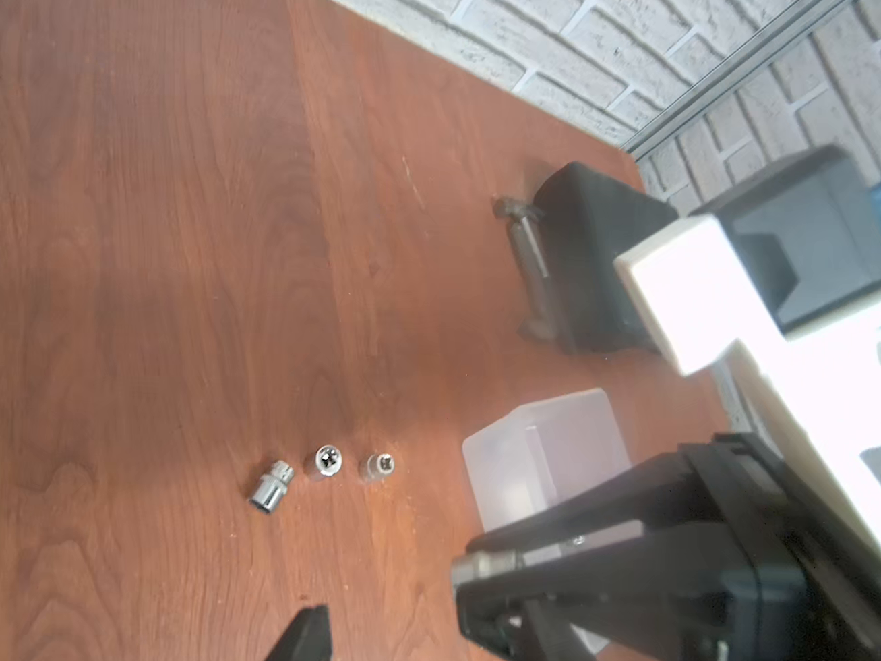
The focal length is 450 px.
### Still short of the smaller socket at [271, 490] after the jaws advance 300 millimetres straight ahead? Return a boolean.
False

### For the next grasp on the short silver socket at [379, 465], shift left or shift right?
That's left.

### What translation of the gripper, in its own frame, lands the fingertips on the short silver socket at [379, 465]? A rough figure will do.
It's 32 millimetres left, 97 millimetres down and 165 millimetres forward in the gripper's frame.

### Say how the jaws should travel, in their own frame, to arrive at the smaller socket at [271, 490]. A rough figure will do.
The TCP reaches the smaller socket at [271, 490] after a tool-frame translation of 88 millimetres left, 85 millimetres down and 131 millimetres forward.

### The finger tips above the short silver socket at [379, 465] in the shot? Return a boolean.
False.

